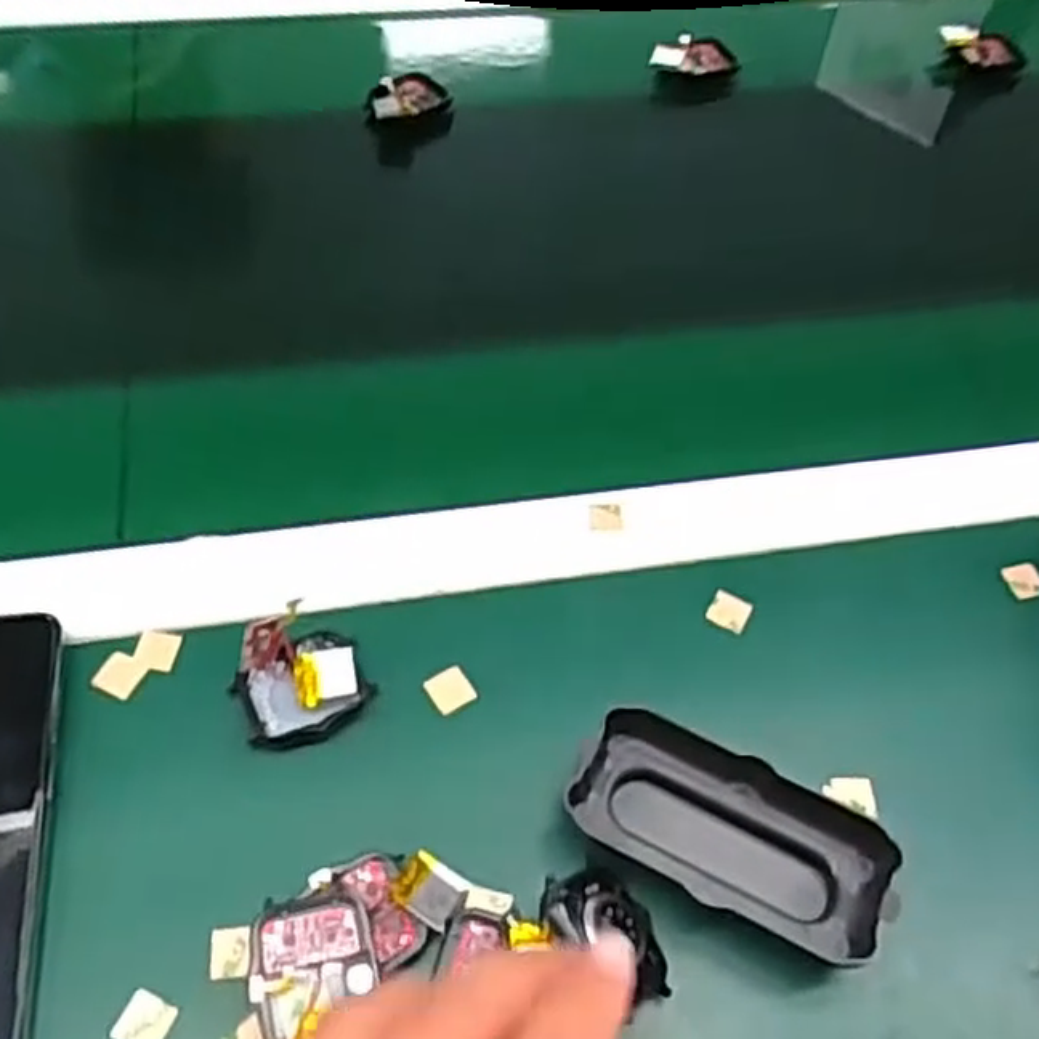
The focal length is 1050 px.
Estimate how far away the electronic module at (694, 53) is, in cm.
67.5
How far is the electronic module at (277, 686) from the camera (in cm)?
38.6
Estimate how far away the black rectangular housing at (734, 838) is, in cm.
37.2
